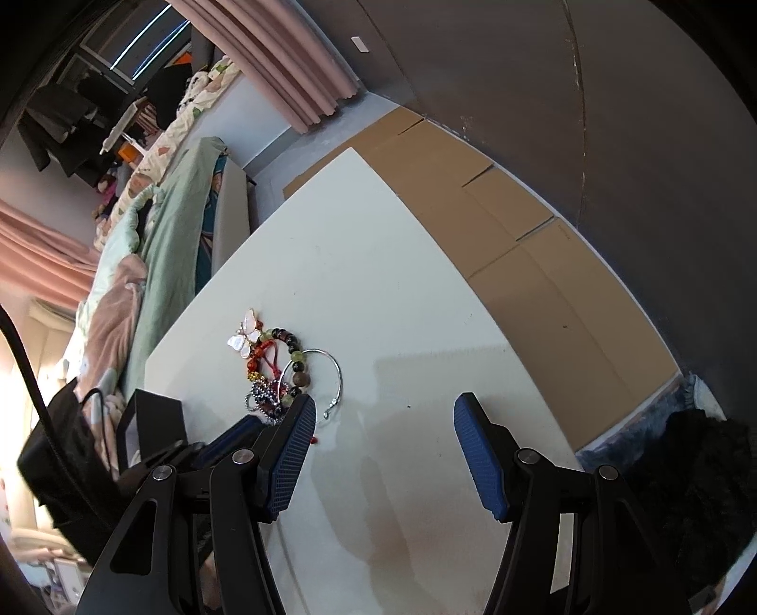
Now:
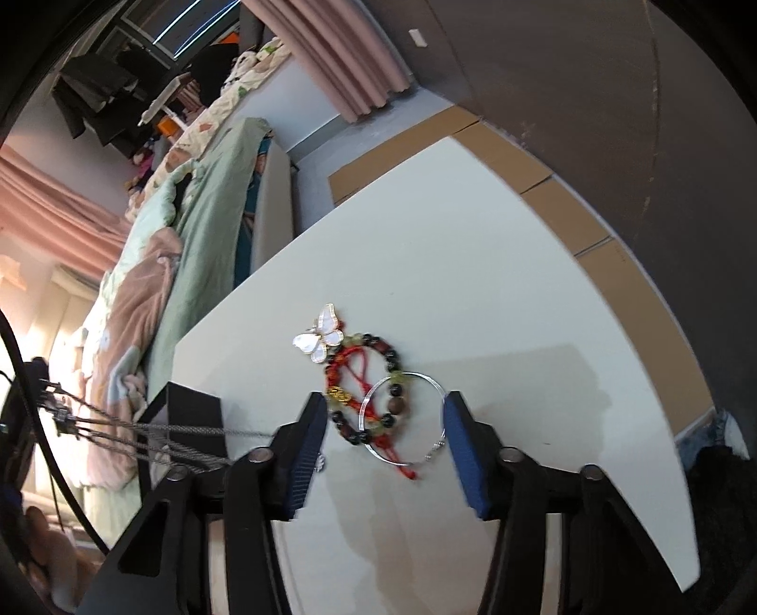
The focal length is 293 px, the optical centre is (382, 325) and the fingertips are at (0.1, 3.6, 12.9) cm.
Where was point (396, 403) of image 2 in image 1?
[300, 378]
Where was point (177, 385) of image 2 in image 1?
[143, 391]
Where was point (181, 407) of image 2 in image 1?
[148, 411]
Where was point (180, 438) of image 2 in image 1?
[148, 436]
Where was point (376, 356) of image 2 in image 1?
[282, 345]
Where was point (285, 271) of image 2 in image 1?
[223, 286]
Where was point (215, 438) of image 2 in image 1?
[178, 435]
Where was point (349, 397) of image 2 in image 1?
[263, 378]
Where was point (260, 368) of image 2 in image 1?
[208, 370]
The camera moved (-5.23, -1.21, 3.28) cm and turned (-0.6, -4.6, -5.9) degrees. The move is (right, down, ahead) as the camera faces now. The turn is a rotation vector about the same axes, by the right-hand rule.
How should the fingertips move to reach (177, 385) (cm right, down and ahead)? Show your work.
In image 1: (143, 391)
Lens distortion: noticeable, but triangulation still works here
With the camera's turn undone = (143, 391) rotated by (0.6, 4.6, 5.9) degrees = (175, 362)
Shift in y = 362 - 385 = -23 px
Pixels from centre = 362 - 325 = 37 px
Depth = (focal length * move down - pixels from centre * move ahead) / shift = (293 * (-1.21) - 37 * 3.28) / (-23) = (-354.53 - 121.36) / (-23) = -475.89 / (-23) = 20.7 cm
Right of the camera ≈ -18.1 cm
Down from the camera ≈ 5.3 cm
From the fingertips = (right, down, depth) - fingertips = (-18.1, 5.3, 20.7) - (0.1, 3.6, 12.9) = (-18.2, 1.7, 7.8) cm
Would the fingertips close on that exact spot? no
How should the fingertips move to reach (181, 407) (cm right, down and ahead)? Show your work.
In image 1: (148, 411)
Lens distortion: noticeable, but triangulation still works here
With the camera's turn undone = (148, 411) rotated by (0.6, 4.6, 5.9) degrees = (178, 381)
Shift in y = 381 - 407 = -26 px
Pixels from centre = 381 - 325 = 56 px
Depth = (focal length * move down - pixels from centre * move ahead) / shift = (293 * (-1.21) - 56 * 3.28) / (-26) = (-354.53 - 183.68) / (-26) = -538.21 / (-26) = 20.7 cm
Right of the camera ≈ -17.8 cm
Down from the camera ≈ 7.2 cm
From the fingertips = (right, down, depth) - fingertips = (-17.8, 7.2, 20.7) - (0.1, 3.6, 12.9) = (-17.9, 3.6, 7.8) cm
Would the fingertips close on that exact spot? no
